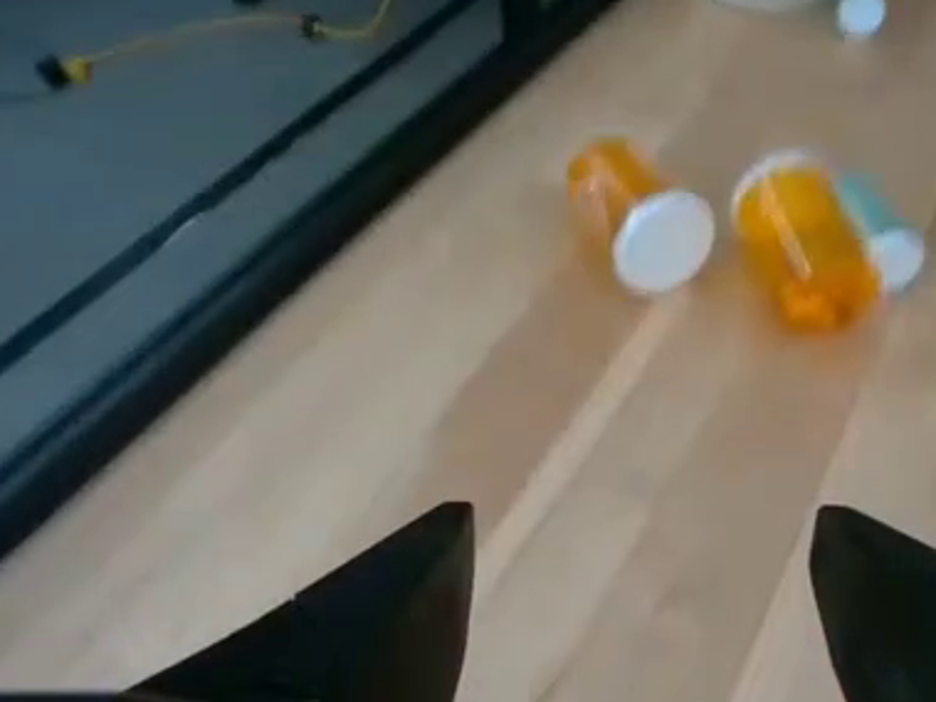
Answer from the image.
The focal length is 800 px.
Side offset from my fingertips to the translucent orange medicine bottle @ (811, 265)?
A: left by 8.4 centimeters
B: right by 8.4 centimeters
B
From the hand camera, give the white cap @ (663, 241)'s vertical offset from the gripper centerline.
up by 0.7 centimeters
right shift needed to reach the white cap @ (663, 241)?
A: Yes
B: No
A
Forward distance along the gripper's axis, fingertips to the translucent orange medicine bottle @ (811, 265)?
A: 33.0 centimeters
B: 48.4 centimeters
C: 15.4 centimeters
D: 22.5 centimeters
D
